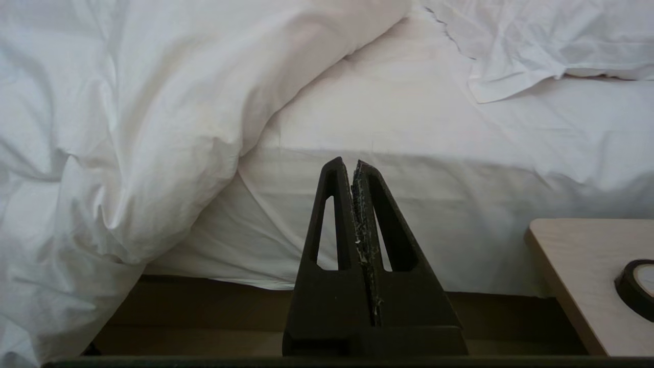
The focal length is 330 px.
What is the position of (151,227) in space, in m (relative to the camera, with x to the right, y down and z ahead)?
(-0.177, 0.042, 0.330)

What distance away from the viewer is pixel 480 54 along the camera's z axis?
513 mm

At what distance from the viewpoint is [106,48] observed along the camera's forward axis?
1.278 feet

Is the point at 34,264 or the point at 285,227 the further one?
the point at 285,227

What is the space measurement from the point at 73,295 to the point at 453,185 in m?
0.416

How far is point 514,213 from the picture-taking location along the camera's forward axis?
397mm

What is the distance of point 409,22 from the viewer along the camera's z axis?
2.473 ft

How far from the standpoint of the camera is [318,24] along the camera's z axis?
411mm

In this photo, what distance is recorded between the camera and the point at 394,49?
59.7 cm

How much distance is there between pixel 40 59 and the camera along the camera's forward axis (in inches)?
16.27

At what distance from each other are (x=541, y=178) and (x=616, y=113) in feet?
0.464

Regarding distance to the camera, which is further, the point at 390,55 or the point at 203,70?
the point at 390,55

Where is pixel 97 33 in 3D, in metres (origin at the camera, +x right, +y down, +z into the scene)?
(-0.308, -0.203, 0.440)

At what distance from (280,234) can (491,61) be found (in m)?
0.369

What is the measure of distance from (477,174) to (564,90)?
18.7 cm

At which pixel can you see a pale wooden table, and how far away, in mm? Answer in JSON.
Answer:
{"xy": [573, 266], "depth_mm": 325}

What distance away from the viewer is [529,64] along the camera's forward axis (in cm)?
40.9

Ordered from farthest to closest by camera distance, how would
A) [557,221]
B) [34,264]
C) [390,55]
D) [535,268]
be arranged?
[390,55]
[535,268]
[557,221]
[34,264]
